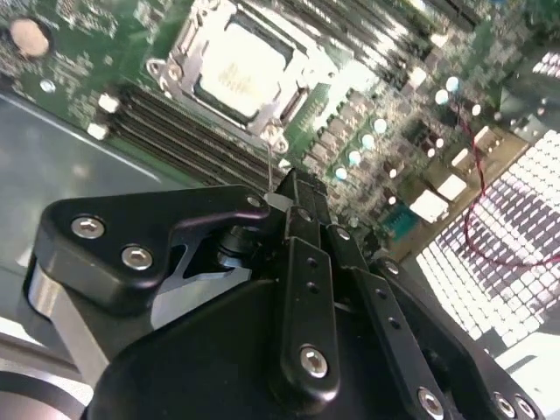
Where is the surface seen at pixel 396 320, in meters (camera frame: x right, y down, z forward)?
(0.030, 0.029, 0.087)

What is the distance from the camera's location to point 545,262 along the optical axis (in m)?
0.166

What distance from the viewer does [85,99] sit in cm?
22.4

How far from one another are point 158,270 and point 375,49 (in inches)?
7.71

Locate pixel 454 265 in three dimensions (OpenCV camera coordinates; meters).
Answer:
(0.109, 0.036, 0.213)

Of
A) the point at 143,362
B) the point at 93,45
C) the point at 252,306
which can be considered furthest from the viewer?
the point at 93,45

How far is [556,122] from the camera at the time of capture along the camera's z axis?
0.643ft

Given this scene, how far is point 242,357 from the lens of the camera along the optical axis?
0.067 m

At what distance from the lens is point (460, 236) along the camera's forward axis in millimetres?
220

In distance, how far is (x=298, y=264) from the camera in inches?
3.58

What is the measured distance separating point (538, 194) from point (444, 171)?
59 millimetres

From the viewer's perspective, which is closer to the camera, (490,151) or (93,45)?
(93,45)

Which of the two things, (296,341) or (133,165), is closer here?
(296,341)

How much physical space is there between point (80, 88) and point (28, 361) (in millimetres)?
169

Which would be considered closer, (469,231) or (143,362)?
(143,362)

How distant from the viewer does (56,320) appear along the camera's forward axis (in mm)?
73

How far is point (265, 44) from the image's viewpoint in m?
0.202

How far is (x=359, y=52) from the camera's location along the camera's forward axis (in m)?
0.212

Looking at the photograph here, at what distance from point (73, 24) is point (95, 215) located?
186 millimetres

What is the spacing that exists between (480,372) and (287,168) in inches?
7.26

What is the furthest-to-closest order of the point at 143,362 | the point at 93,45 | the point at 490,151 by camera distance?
the point at 490,151
the point at 93,45
the point at 143,362

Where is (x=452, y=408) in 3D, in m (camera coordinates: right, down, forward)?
(0.035, 0.040, 0.068)
